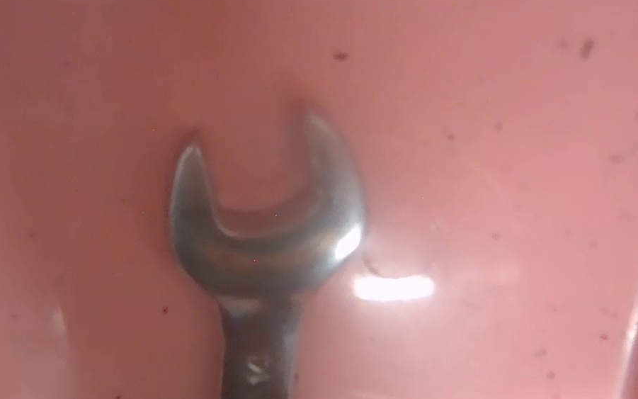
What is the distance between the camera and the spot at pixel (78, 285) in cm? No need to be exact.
7 centimeters
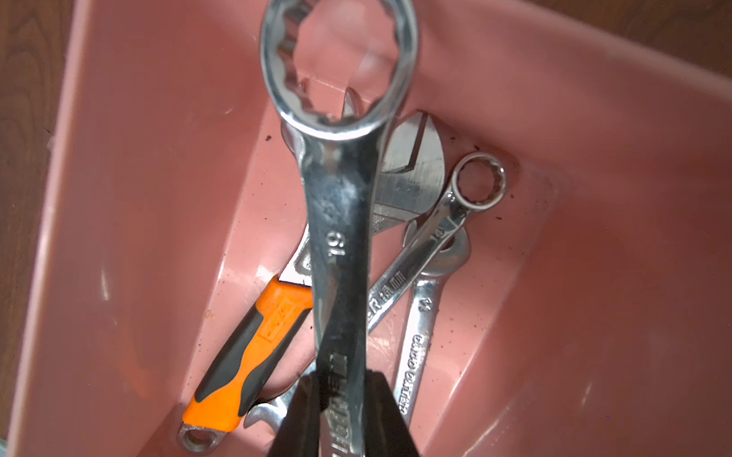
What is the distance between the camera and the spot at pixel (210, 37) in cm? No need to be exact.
9 centimeters
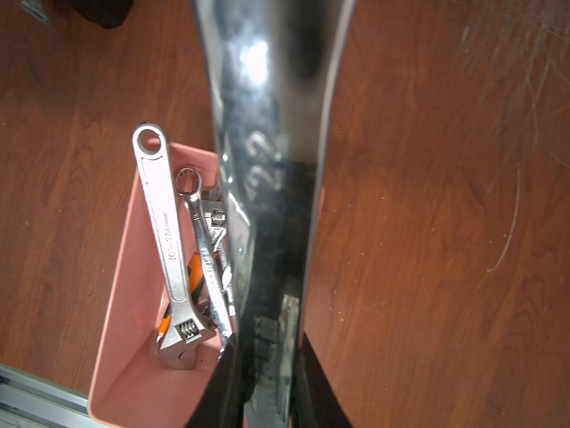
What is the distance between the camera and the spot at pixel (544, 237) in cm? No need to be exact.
29 centimeters
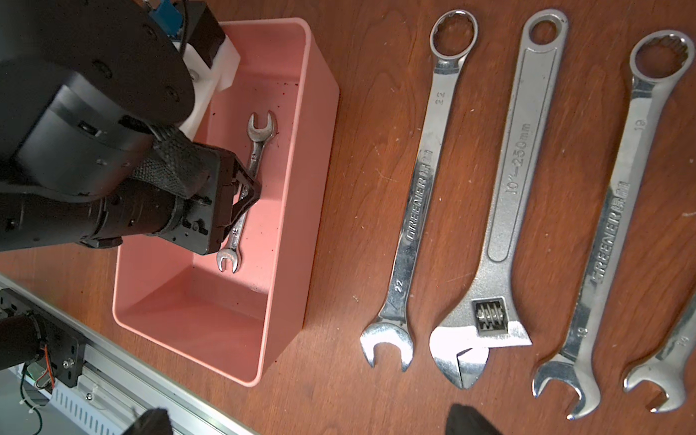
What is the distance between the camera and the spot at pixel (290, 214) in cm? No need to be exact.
23 centimeters
